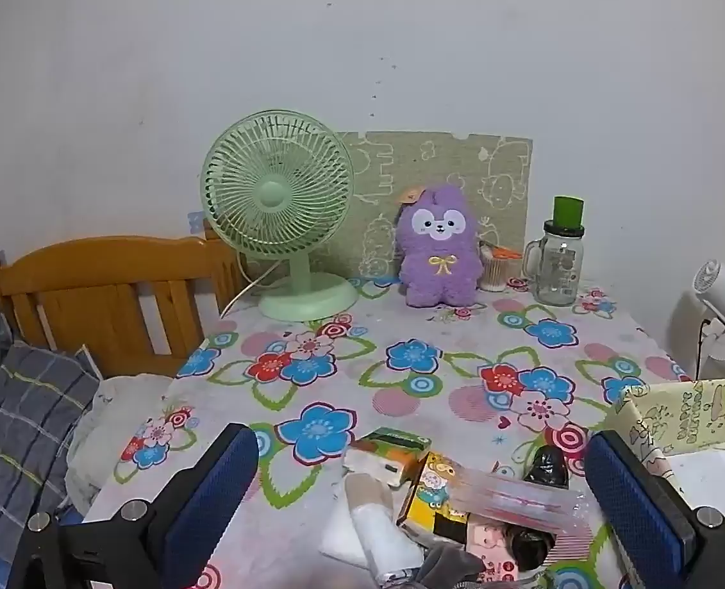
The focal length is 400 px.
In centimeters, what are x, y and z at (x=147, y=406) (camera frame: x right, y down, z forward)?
(-36.0, 17.6, 56.4)

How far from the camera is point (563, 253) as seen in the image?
599 millimetres

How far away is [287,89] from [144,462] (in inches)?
25.27

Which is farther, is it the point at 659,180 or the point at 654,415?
the point at 659,180

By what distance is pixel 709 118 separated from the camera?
56.7 centimetres

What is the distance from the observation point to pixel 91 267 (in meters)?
0.785

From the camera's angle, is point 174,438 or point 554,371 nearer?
point 174,438

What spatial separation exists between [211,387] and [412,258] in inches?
14.82

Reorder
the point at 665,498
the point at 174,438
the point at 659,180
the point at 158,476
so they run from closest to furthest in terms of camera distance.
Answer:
the point at 665,498
the point at 158,476
the point at 174,438
the point at 659,180

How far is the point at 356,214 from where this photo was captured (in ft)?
2.454

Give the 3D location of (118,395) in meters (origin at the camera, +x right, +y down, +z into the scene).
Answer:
(-0.455, 0.174, 0.610)

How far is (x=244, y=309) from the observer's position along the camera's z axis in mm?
680

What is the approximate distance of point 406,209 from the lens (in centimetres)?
68.7

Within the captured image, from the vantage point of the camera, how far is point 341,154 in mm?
516

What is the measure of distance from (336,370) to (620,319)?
47.9 centimetres

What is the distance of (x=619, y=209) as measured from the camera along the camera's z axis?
689 millimetres

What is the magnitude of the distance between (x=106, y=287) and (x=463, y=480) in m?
0.889

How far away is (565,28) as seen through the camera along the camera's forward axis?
55.8 centimetres

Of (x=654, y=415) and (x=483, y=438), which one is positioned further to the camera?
(x=483, y=438)

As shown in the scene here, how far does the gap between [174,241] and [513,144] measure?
69.9 cm

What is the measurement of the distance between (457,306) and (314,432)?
35.4cm

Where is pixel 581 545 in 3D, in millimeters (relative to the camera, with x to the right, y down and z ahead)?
(167, 200, 231)

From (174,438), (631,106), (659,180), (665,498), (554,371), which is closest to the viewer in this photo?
(665,498)
